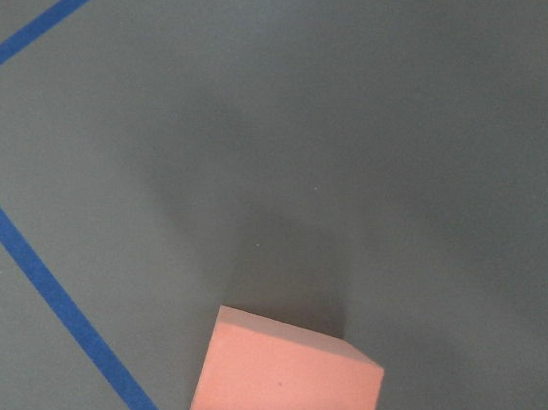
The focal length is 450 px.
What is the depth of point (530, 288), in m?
0.225
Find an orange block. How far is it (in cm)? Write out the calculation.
Pixel: (283, 368)
Opposite edges: (203, 363), (375, 409)
Span in the image = sqrt((375 - 203)^2 + (409 - 363)^2) = 178 px
True span ≈ 6.2 cm
Depth = focal length * true span / span in the image = 450 * 6.2 / 178 = 15.7 cm
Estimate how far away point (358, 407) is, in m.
0.157
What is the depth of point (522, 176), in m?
0.234
